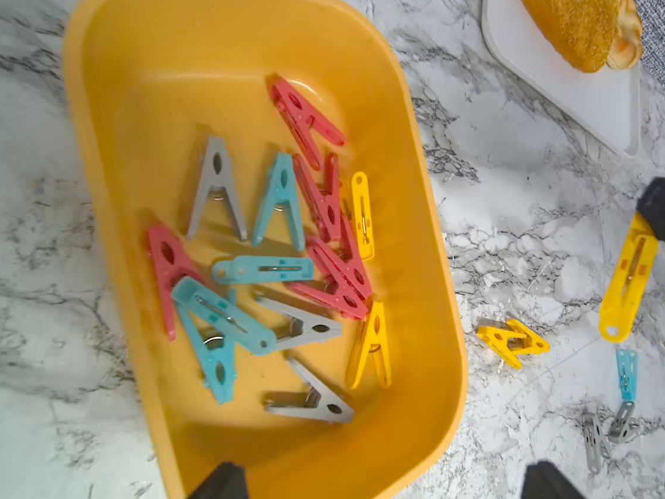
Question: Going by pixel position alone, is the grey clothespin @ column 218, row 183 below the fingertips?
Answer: No

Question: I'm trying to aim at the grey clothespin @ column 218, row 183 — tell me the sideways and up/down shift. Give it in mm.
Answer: 85 mm to the left, 24 mm up

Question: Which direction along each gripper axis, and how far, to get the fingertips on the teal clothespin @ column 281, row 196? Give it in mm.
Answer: 55 mm to the left, 12 mm up, 160 mm forward

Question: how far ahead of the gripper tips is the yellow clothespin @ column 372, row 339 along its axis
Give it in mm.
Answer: About 146 mm

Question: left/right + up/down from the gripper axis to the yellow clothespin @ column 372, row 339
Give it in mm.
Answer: 2 mm to the left, 75 mm down

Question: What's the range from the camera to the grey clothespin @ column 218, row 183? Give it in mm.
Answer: About 214 mm

